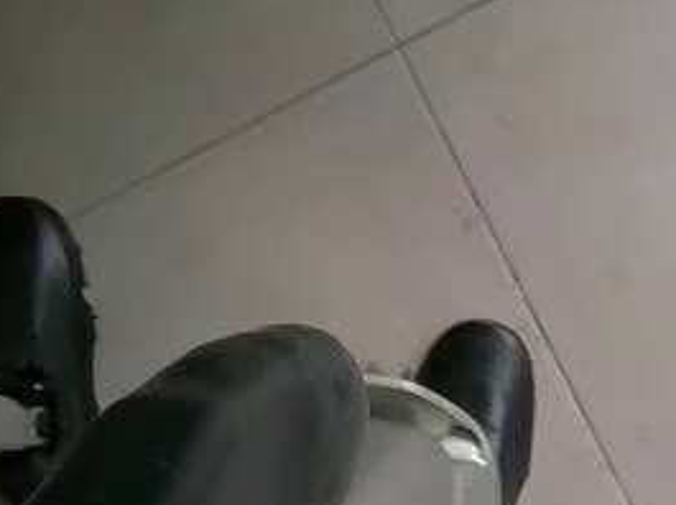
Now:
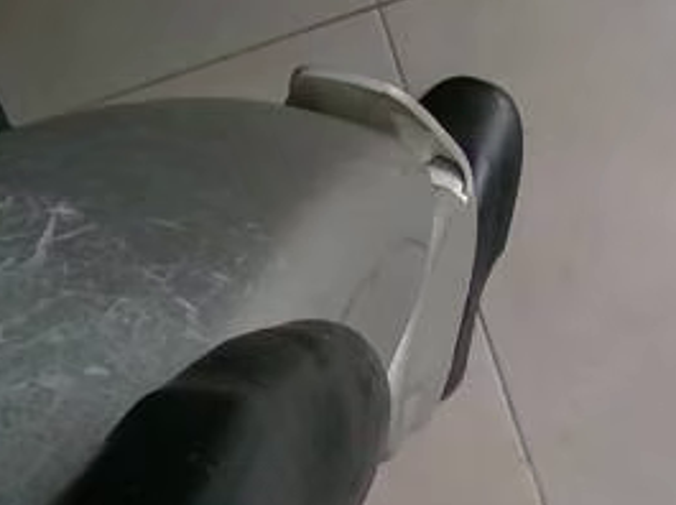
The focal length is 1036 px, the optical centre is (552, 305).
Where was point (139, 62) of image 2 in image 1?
[179, 137]
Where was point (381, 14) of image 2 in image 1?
[402, 53]
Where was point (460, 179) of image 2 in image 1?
moved
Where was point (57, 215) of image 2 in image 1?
moved
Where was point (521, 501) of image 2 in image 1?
out of view
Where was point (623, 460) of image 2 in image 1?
out of view
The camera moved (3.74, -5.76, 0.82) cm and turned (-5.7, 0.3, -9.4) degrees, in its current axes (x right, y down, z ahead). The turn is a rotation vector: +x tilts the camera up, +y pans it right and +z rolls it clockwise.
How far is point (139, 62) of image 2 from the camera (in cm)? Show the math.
Match in image 1: (179, 137)
Lens distortion: small
With the camera's turn undone = (179, 137) rotated by (5.7, -0.3, 9.4) degrees = (206, -32)
Disparity in y = -32 − 62 = -94 px
Pixels from centre = -32 − 305 = -337 px
Depth = (focal length × move down − pixels from centre × move ahead) / disparity = (1036 × (-5.76) − (-337) × 0.82) / (-94) = (-5967.36 − (-276.34)) / (-94) = -5691.02 / (-94) = 60.5 cm
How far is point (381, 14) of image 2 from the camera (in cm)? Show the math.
Match in image 1: (402, 53)
Lens distortion: small
With the camera's turn undone = (402, 53) rotated by (5.7, -0.3, 9.4) degrees = (445, -82)
Disparity in y = -82 − 14 = -96 px
Pixels from centre = -82 − 305 = -387 px
Depth = (focal length × move down − pixels from centre × move ahead) / disparity = (1036 × (-5.76) − (-387) × 0.82) / (-96) = (-5967.36 − (-317.34)) / (-96) = -5650.02 / (-96) = 58.9 cm
